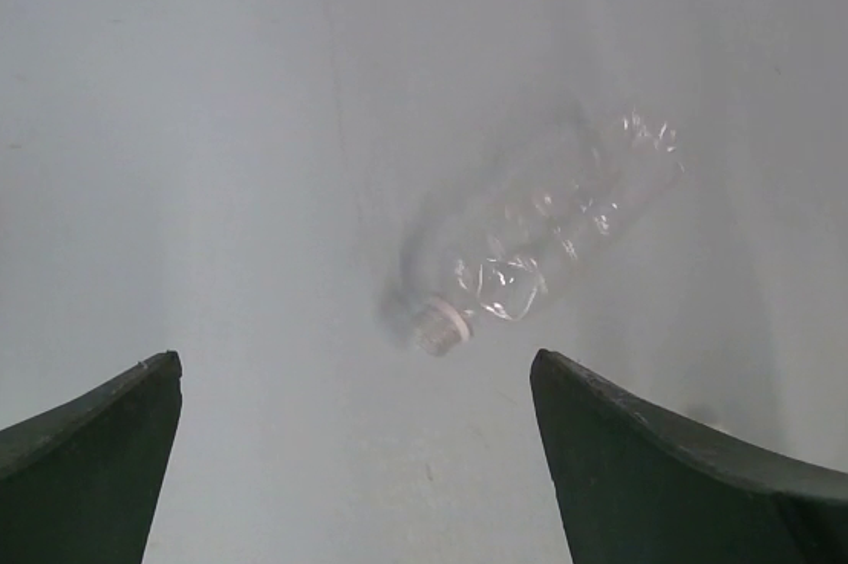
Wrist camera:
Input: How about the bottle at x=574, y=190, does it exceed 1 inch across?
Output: Yes
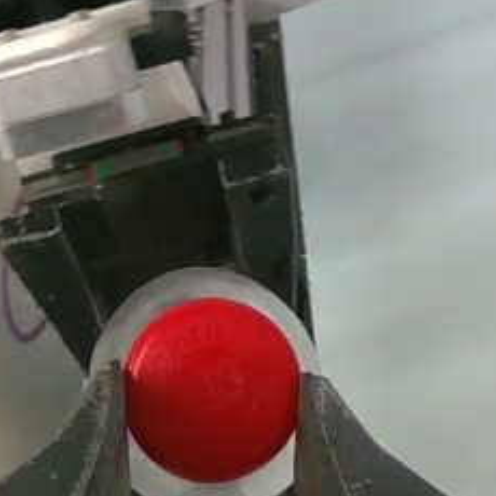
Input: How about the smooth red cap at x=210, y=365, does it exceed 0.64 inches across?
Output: Yes
